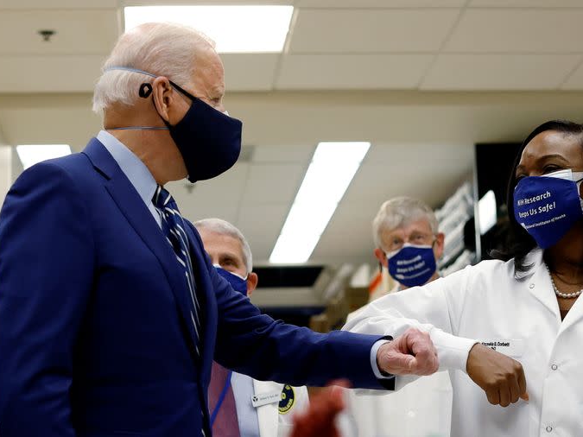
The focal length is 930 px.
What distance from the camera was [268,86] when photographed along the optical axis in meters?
6.08

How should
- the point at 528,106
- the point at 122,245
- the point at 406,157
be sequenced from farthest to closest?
the point at 406,157 → the point at 528,106 → the point at 122,245

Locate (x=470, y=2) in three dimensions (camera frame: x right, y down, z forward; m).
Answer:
(0.95, -1.15, 4.94)

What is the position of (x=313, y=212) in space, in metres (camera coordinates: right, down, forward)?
(0.21, -0.06, 8.86)

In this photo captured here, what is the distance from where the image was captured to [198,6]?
5.01 meters

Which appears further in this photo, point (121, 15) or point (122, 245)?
point (121, 15)

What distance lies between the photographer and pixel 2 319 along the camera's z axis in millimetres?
1389

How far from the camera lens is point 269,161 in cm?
730

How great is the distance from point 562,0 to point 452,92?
137 cm

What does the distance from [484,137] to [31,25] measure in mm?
3322

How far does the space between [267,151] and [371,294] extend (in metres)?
1.58

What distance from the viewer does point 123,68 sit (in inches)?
69.7

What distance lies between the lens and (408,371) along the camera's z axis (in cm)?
181

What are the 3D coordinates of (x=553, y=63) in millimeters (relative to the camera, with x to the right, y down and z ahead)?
(1637, -970, 5789)

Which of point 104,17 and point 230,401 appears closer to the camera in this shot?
point 230,401

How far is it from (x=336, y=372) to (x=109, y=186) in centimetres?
64

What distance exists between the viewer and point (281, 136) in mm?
6549

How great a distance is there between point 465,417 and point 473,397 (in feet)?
0.15

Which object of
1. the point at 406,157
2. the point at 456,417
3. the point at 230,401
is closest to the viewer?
the point at 456,417

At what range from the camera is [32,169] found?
148 cm

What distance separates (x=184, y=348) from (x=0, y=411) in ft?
1.02

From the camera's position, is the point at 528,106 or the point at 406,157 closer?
the point at 528,106

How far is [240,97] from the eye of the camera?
613 centimetres
